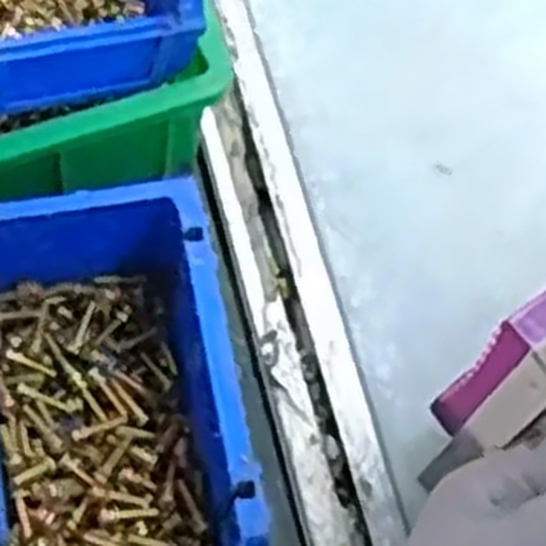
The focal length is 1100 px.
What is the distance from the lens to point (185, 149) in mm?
467

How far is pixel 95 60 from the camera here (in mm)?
404

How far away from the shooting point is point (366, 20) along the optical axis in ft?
1.87

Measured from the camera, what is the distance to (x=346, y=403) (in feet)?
1.56

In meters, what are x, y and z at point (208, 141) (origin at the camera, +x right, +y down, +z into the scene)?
(-0.030, -0.062, 0.515)

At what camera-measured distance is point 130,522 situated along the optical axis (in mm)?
408

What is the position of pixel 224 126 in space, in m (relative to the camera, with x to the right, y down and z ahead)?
(-0.024, -0.070, 0.523)

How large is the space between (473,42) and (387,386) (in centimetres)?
19.6

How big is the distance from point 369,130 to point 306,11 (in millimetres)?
74

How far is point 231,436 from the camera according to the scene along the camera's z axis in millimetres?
370

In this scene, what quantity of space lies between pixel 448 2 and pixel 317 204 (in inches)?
5.61

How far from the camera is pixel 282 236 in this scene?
0.51 metres

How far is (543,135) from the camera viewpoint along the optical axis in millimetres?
561

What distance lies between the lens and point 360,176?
1.738 feet

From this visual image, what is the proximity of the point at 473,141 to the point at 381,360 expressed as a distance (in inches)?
5.11

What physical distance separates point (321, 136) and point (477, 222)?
0.280ft

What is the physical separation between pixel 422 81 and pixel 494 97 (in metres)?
0.04

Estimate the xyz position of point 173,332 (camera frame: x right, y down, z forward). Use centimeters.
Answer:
(-4.0, 2.4, 43.7)
